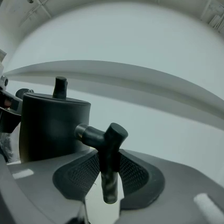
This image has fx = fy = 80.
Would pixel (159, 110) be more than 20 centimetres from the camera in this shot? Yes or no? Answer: Yes
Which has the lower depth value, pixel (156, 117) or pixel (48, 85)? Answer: pixel (156, 117)
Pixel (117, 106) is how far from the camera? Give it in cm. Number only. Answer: 49.8
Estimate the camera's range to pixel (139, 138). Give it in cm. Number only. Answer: 45.8
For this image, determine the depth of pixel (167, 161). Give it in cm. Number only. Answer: 40.1
